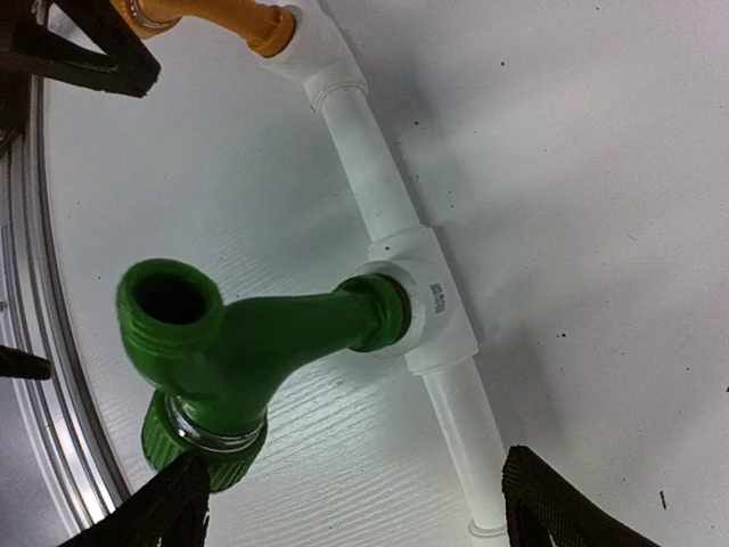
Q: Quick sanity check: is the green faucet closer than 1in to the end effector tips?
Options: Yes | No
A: No
